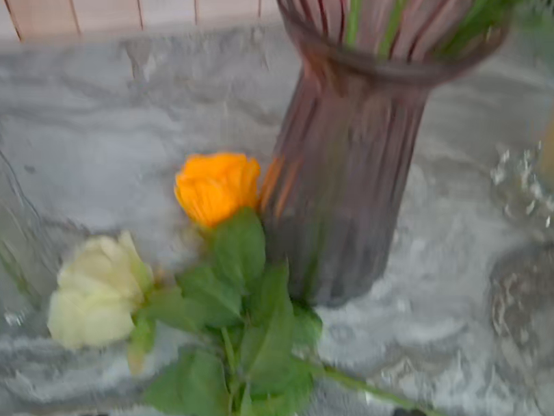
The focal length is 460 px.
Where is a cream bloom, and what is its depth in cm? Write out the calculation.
Pixel: (103, 284)
Endpoints: (58, 274), (137, 308)
Size in pixels = sqrt((137 - 58)^2 + (308 - 274)^2) = 86 px
True size ≈ 5.1 cm
Distance from the camera = focal length * true size / size in pixels = 460 * 5.1 / 86 = 27.3 cm
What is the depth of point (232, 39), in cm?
48.9
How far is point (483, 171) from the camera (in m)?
0.400
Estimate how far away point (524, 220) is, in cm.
36.3
